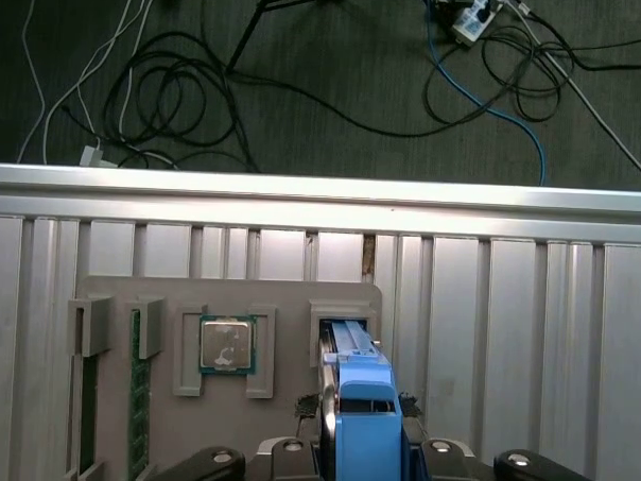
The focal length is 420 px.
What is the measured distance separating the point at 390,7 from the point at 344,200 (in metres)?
1.057

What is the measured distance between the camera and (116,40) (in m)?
1.167

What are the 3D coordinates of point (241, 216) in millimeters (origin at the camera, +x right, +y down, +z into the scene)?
(-55, -17, 292)

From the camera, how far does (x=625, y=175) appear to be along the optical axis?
44.44 inches

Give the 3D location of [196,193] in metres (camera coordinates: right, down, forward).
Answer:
(-0.086, -0.032, 0.292)

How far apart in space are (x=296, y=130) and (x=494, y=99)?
0.539 meters

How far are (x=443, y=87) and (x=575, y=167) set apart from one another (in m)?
0.417

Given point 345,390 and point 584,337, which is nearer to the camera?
point 345,390

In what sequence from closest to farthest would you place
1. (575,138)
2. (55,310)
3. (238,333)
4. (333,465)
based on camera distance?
(333,465) < (238,333) < (55,310) < (575,138)

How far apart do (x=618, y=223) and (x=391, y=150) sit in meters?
0.873

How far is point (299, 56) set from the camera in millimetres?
1144

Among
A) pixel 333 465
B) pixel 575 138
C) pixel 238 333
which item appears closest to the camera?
pixel 333 465

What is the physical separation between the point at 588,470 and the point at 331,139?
96.6 cm

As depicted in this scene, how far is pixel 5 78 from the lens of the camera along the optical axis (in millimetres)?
1173

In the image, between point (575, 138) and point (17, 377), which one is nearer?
point (17, 377)

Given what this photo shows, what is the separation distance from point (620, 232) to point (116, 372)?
1.176ft

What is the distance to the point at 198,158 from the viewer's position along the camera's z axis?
114.1 centimetres

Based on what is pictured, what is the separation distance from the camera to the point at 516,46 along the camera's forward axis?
1141 millimetres

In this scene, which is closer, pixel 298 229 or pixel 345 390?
pixel 345 390

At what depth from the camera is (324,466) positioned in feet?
0.434

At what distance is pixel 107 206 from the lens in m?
0.293

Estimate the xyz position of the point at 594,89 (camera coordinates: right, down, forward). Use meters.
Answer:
(0.742, -0.408, 1.137)

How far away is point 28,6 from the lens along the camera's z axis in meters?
1.182
